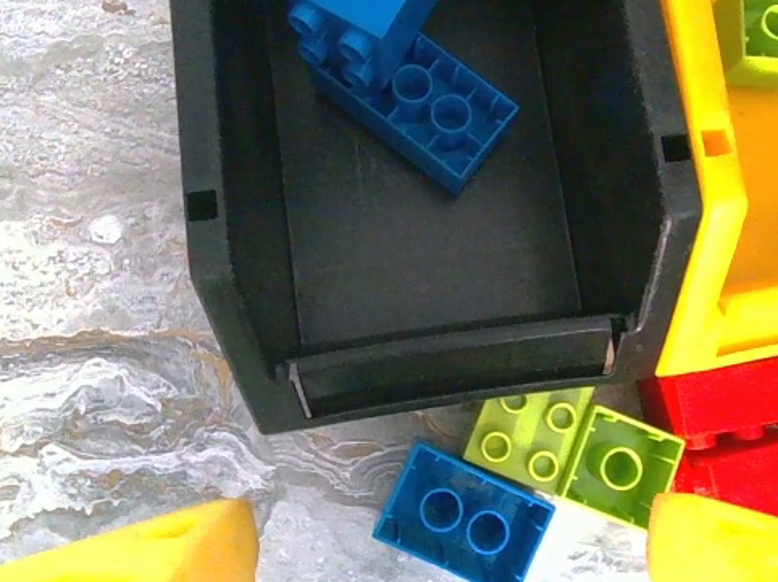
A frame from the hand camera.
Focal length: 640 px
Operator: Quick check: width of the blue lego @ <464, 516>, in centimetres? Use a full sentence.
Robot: From the image, the width of the blue lego @ <464, 516> is estimated at 3.1 centimetres.
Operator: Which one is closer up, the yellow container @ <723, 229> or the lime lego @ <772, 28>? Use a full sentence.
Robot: Of the lime lego @ <772, 28> and the yellow container @ <723, 229>, the one nearer the lens is the yellow container.
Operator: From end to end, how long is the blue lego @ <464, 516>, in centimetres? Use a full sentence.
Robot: From one end to the other, the blue lego @ <464, 516> is roughly 4.8 centimetres.
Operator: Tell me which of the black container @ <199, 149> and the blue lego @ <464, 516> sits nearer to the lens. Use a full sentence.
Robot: The black container @ <199, 149> and the blue lego @ <464, 516> differ in depth, and the closer of them is the black container.
